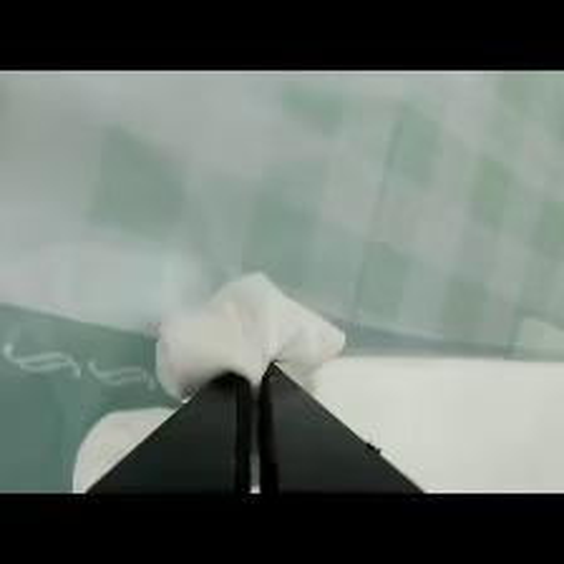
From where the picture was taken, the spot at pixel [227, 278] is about 0.291 m away.
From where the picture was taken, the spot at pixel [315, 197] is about 0.316 m away.
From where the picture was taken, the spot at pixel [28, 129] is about 0.233 m away.
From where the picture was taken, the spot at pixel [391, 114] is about 0.341 m away.
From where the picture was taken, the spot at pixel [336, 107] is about 0.318 m away.
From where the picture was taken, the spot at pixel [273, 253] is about 0.305 m away.
